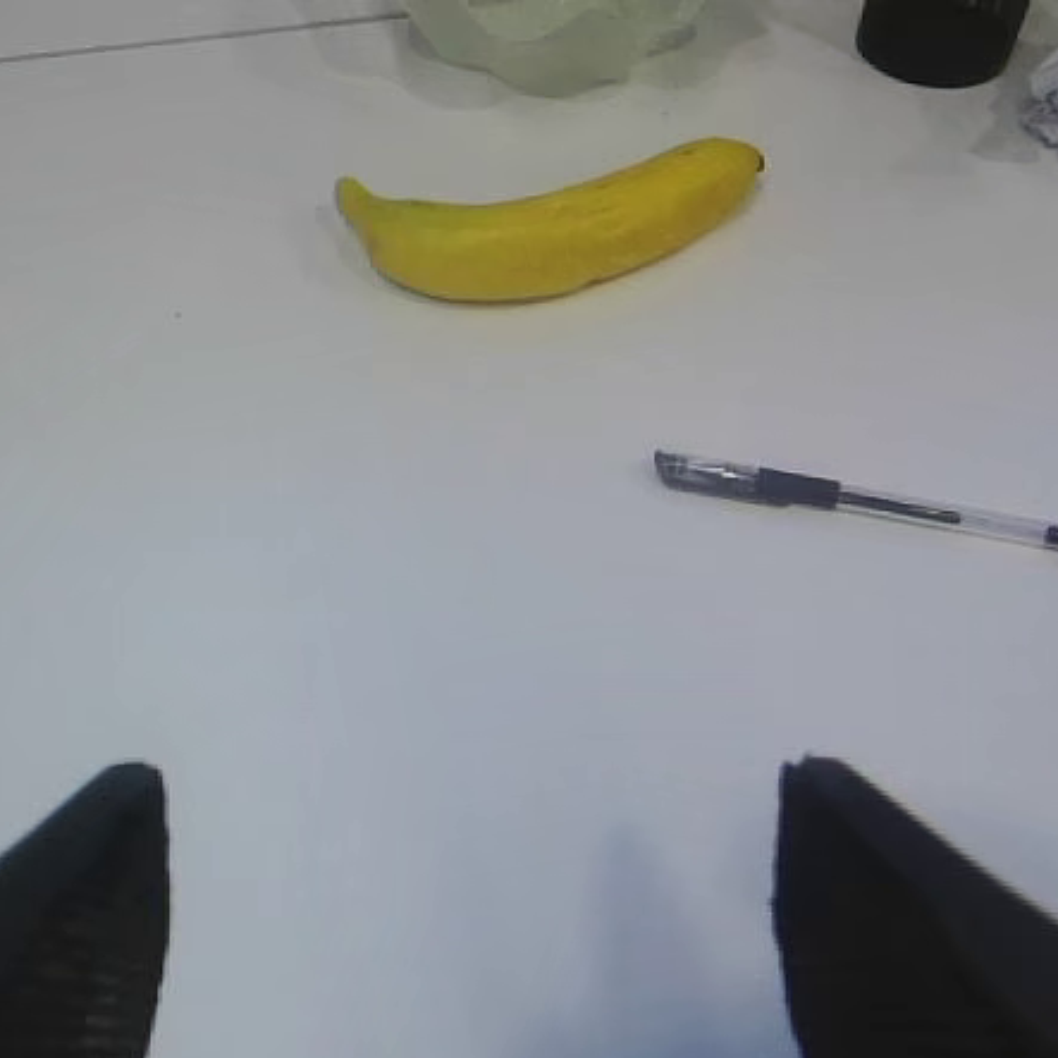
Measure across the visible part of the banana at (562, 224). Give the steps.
Actual span ≈ 16.7 cm
Edges: (366, 246), (736, 206)
Apparent span = √((736 − 366)² + (246 − 206)²) = 372 px
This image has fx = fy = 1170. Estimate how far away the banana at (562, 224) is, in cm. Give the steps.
Distance = focal length × actual span / apparent span = 1170 × 16.7 / 372 = 52.5 cm
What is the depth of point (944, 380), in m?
0.48
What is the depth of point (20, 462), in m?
0.46
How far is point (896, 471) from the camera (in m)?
0.45
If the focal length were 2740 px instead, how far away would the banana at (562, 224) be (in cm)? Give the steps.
Distance = focal length × actual span / apparent span = 2740 × 16.7 / 372 = 123.0 cm
